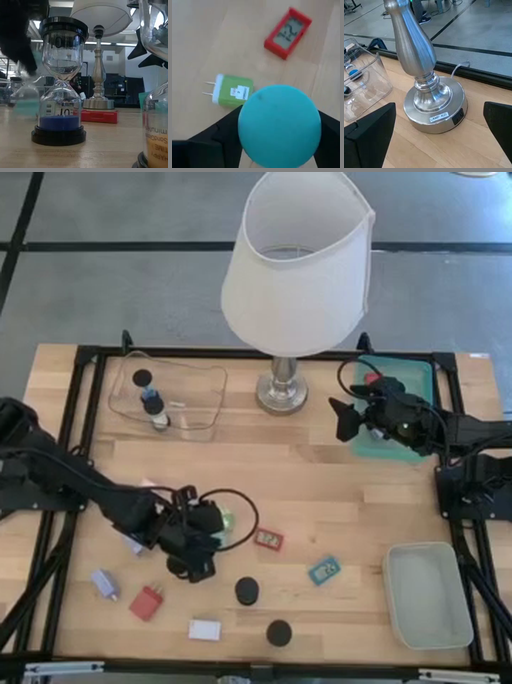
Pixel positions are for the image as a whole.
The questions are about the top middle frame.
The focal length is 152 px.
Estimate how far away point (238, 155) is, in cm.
8.3
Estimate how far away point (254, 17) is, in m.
0.210
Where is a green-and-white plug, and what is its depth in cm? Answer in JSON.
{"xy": [232, 90], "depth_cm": 15.1}
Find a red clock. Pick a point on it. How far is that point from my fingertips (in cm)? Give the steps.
Where the fingertips would meet: pixel (274, 111), depth ~ 11.0 cm
Red clock: pixel (288, 32), depth ~ 19.3 cm
Ahead = object depth - fingertip depth = 19.3 - 11.0 = 8.3 cm
Right of the fingertips ~ 2.6 cm
Down from the fingertips ~ -8.7 cm
Straight-line distance = sqrt(ahead**2 + right**2 + down**2) = sqrt(8.3**2 + 2.6**2 + (-8.7)**2) = 12.3 cm
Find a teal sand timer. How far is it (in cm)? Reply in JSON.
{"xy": [278, 125], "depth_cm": 7.6}
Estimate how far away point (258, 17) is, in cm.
21.0
